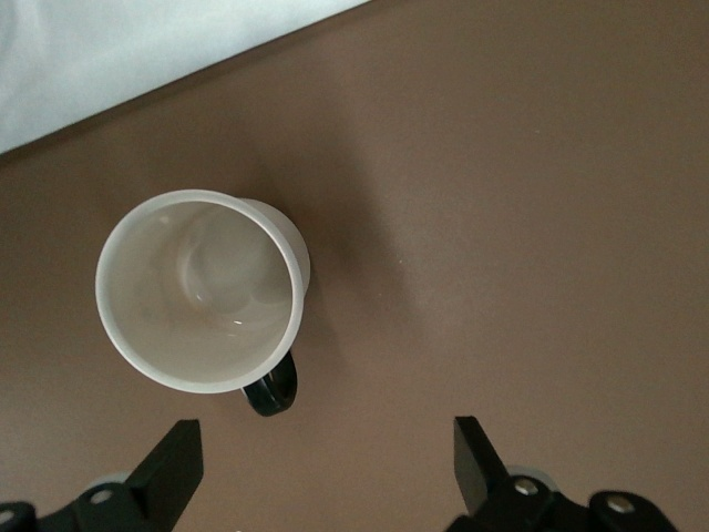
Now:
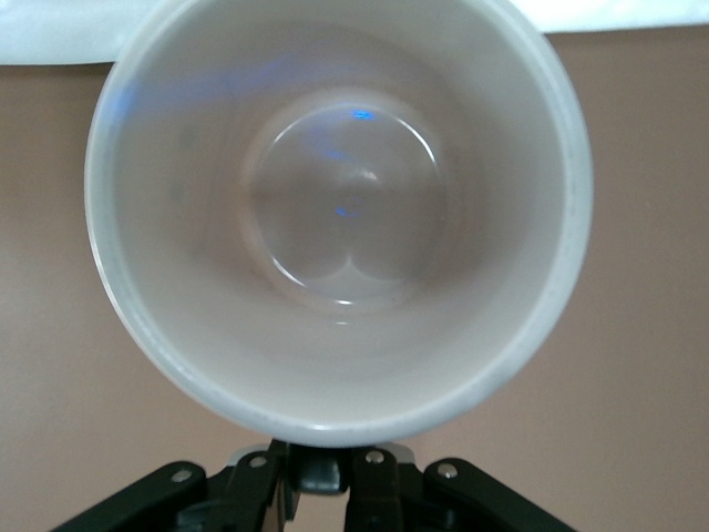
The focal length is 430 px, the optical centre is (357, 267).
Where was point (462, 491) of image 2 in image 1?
on the gripper
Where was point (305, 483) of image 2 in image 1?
moved
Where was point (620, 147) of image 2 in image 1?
[476, 78]
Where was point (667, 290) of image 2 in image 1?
[572, 194]
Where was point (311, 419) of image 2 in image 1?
moved
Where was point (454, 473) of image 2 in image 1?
on the gripper
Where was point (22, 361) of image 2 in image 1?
out of view
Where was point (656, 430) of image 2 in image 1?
[613, 324]
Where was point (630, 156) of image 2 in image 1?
[489, 83]
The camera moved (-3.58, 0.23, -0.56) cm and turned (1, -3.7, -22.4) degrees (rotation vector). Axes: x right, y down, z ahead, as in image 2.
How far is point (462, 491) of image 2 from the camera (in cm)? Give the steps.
Match in image 1: it moves with the camera, so can't triangulate
Depth: about 10.1 cm
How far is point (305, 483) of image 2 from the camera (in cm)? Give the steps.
Match in image 1: it moved, so can't triangulate
Depth: about 11.9 cm
